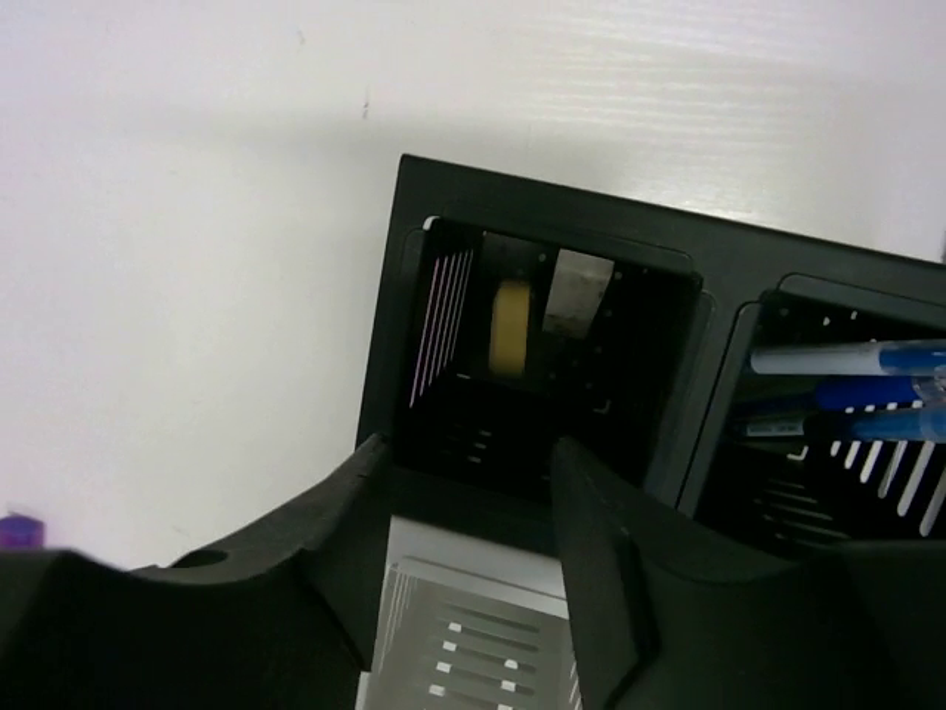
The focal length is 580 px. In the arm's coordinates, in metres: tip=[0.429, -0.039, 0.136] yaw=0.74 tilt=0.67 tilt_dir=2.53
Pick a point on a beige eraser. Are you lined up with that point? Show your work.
Beige eraser: at (510, 306)
Going straight down, the gripper lands at: (519, 354)
Error right in the picture ~ -0.003 m
Error up in the picture ~ 0.025 m
Picture right, in the arm's axes = (cos(yaw), sin(yaw)) = (cos(0.74), sin(0.74)) = (0.738, 0.674)
Picture up, in the arm's axes = (-sin(yaw), cos(yaw)) = (-0.674, 0.738)
Move = error right * picture right + error up * picture up = -0.003 * (0.738, 0.674) + 0.025 * (-0.674, 0.738) = (-0.019, 0.016) m
Target = tip + move = (0.429, -0.039) + (-0.019, 0.016) = (0.410, -0.023) m
Distance to move = sqrt((-0.019)**2 + 0.016**2) = 0.025 m
Lined up (within 0.02 m)? 0.025 >= 0.02, so no
